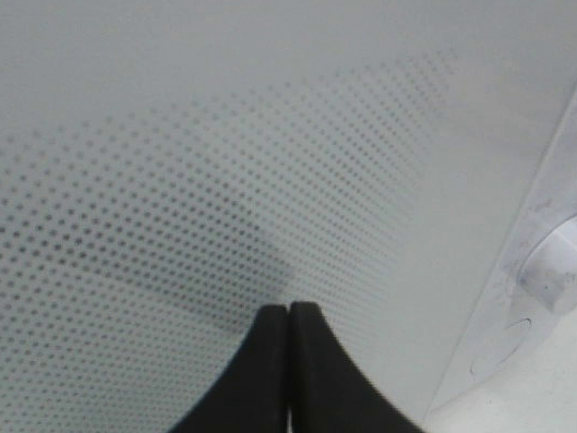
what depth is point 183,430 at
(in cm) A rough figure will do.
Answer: 7 cm.
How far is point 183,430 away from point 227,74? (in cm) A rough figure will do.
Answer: 7 cm.
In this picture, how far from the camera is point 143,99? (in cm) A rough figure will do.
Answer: 10 cm.
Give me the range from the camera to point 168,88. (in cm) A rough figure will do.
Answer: 11 cm.
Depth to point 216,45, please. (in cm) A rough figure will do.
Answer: 11 cm.
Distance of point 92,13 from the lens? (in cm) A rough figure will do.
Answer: 9 cm.
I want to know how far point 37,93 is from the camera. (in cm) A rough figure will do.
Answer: 9 cm.
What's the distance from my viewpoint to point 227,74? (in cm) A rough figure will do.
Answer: 11 cm.
